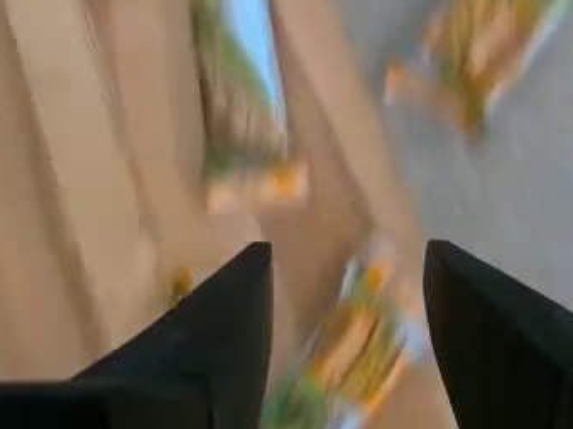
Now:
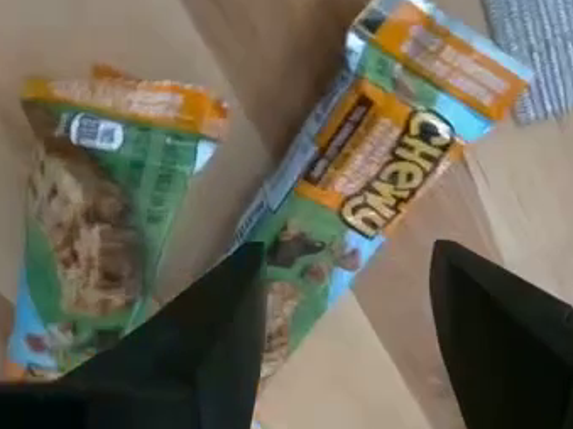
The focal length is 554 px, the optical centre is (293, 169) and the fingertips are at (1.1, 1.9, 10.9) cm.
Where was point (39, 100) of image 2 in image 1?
[182, 282]
